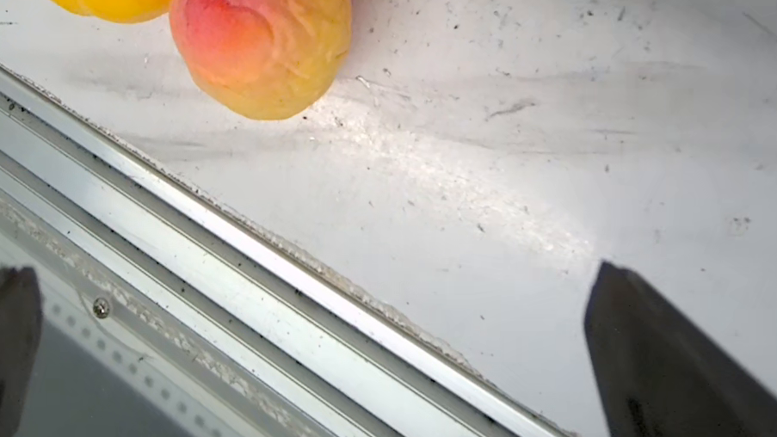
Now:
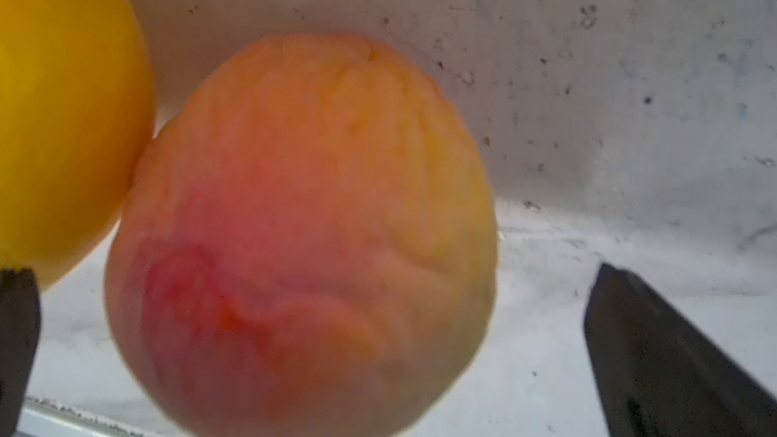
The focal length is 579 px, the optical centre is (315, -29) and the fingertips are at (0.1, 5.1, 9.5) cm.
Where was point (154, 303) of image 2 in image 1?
out of view
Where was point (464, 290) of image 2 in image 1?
[322, 37]
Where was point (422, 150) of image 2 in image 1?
out of view
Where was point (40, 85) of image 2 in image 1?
out of view
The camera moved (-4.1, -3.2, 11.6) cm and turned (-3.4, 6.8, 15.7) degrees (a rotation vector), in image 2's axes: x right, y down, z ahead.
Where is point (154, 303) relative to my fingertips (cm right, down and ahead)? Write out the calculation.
In image 1: out of view, so can't triangulate
Estimated depth ≈ 8.2 cm
Right of the camera ≈ -2.3 cm
Down from the camera ≈ 4.4 cm
From the fingertips = (right, down, depth) - fingertips = (-2.3, 4.4, 8.2) - (0.1, 5.1, 9.5) = (-2.4, -0.7, -1.3) cm
Between the fingers? maybe
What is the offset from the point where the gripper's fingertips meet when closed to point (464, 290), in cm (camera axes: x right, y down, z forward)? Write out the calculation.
In image 1: (322, 37)
Lens distortion: small
With the camera's turn undone = (322, 37) rotated by (3.4, -6.8, -15.7) degrees = (267, 8)
Parallax in y = 8 - 290 = -282 px
Pixels from centre = 8 - (-29) = 37 px
Depth = (focal length × move down - pixels from centre × move ahead) / parallax = (579 × (-3.2) - 37 × 11.6) / (-282) = (-1852.8 - 429.2) / (-282) = -2282 / (-282) = 8.1 cm
Right of the camera ≈ 2.1 cm
Down from the camera ≈ 4.2 cm
From the fingertips = (right, down, depth) - fingertips = (2.1, 4.2, 8.1) - (0.1, 5.1, 9.5) = (2.0, -0.9, -1.4) cm
Between the fingers? maybe
